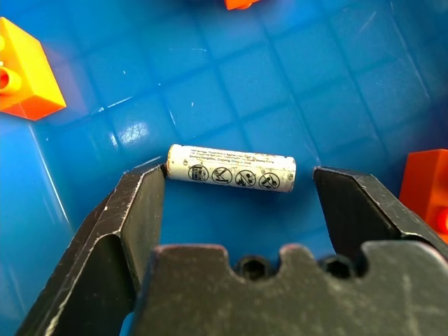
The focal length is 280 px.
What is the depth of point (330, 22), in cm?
10.9
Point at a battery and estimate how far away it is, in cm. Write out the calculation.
Pixel: (232, 170)
Endpoints: (167, 161), (295, 175)
Size in the image = √((295 - 167)² + (175 - 161)²) = 129 px
Real size ≈ 4.5 cm
Distance = focal length · real size / size in the image = 280 · 4.5 / 129 = 9.8 cm
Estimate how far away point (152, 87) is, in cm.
10.7
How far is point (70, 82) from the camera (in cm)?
10.7
